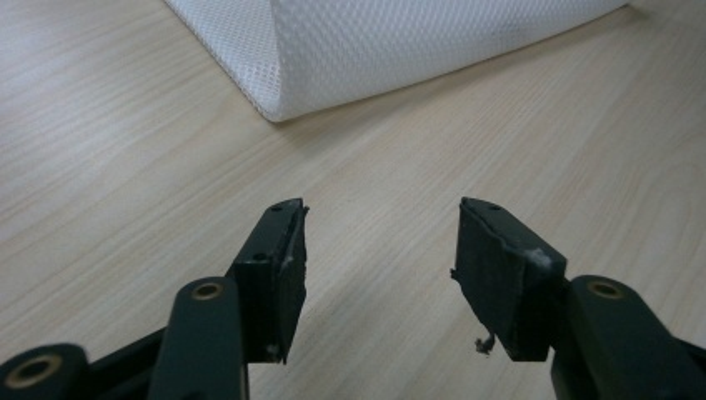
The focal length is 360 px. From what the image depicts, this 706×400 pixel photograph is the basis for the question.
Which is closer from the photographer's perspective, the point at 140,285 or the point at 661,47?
the point at 140,285

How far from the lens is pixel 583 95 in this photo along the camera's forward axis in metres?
0.216

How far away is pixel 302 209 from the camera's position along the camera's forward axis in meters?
0.096

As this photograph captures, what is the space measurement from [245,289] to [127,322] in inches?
3.35

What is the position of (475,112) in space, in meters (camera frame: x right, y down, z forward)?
(0.068, -0.049, 0.201)

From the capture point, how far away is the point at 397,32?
0.179m

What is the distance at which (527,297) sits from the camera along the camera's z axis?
7.1 centimetres

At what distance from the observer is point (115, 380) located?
0.061 metres

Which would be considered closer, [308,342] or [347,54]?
[308,342]

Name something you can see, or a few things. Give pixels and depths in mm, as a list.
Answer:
- cloth (400, 40): 182 mm

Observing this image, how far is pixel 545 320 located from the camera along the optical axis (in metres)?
0.072

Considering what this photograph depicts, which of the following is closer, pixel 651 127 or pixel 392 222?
pixel 392 222

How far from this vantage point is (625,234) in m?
0.162

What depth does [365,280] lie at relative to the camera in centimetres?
14.2

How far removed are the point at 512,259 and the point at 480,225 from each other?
0.014 meters

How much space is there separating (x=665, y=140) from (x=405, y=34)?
15.6 cm

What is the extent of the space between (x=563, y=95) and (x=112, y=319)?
0.251m

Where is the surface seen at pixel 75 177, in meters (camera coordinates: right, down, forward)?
(-0.124, -0.010, 0.160)
